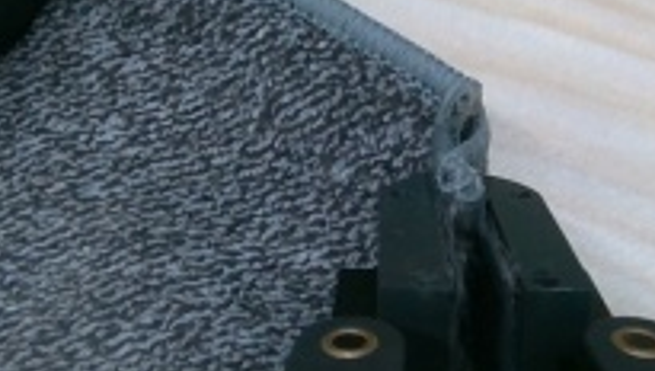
**What is the depth value of the towel at pixel x=68, y=219? (in centimetres) Roughly is fine. Answer 'NOT_FOUND' if you can't see it.**
~11 centimetres

**Looking at this photo, what's the depth of pixel x=471, y=103? (in centimetres) Roughly is fine.**
~10 centimetres

**From the camera, how far is pixel x=349, y=43? (in centimetres) Roughly is fine.**
~11 centimetres

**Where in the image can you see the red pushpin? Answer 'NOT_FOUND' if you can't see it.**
NOT_FOUND

